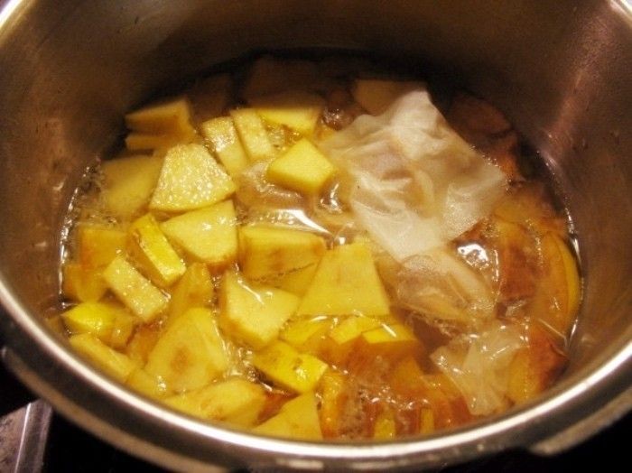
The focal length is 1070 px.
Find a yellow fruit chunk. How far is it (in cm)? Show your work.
Location: (557, 285)
Edge pixels: (556, 234), (557, 331)
Apparent span = sqrt((557 - 556)**2 + (331 - 234)**2) = 97 px
True span ~ 4.0 cm
Distance from the camera = focal length * true span / apparent span = 1070 * 4.0 / 97 = 44.1 cm
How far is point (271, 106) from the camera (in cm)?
47.4
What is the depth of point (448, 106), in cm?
49.6
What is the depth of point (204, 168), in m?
0.447
